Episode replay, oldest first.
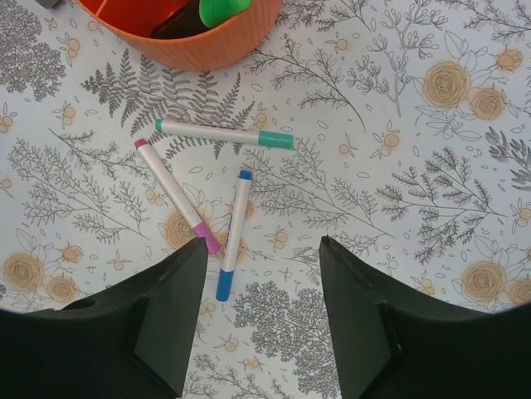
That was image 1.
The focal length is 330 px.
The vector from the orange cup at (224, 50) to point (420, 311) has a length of 21.3 cm.
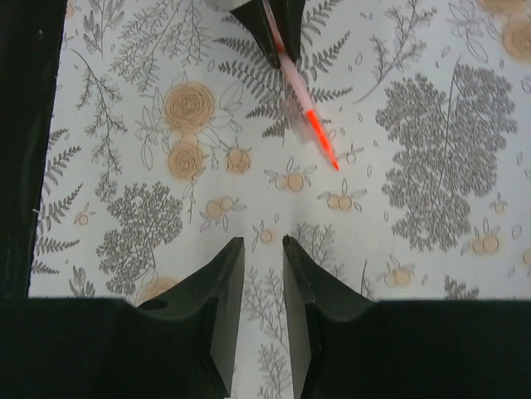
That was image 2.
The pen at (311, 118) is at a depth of 22.4 cm.
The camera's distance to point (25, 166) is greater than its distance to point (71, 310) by 22.2 cm.
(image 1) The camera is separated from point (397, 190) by 29.4 cm.
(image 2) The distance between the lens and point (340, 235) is 22.1 cm.
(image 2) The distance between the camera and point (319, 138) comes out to 22.6 cm.
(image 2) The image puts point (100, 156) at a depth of 24.9 cm.
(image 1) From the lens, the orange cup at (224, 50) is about 22.6 cm away.
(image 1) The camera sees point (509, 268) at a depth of 29.7 cm.
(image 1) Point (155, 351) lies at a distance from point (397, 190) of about 26.2 cm.
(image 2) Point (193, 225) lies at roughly 23.4 cm from the camera.
